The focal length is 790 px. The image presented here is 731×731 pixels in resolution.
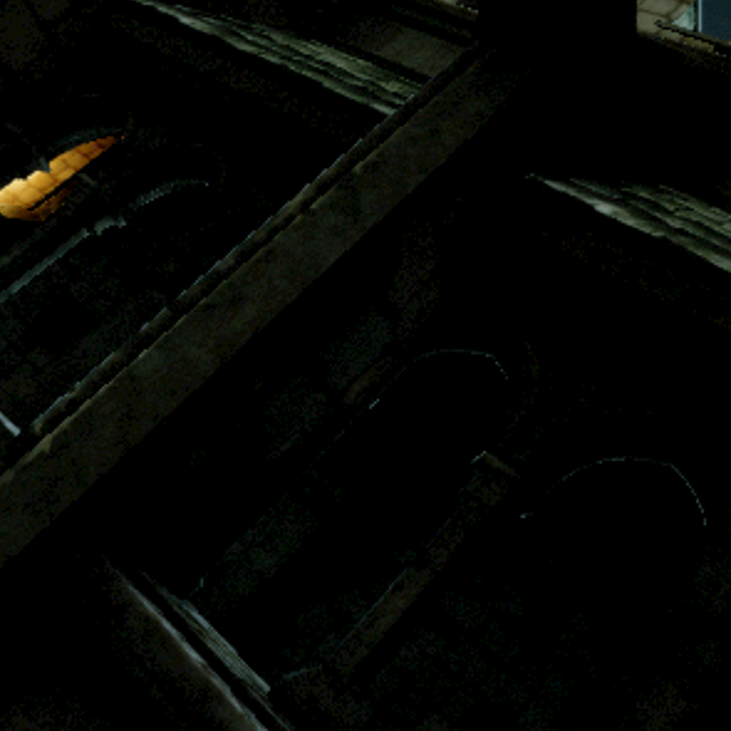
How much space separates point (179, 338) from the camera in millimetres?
3130

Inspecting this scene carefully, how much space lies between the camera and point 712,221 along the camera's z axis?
4111 mm

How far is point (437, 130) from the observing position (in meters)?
3.47

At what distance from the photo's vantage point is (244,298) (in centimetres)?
317

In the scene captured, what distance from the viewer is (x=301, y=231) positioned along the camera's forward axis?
10.8ft

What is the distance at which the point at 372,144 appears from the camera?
3.48m

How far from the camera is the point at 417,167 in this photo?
3363mm

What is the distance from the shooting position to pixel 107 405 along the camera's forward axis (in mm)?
3023

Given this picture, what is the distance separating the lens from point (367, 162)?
3.45 meters
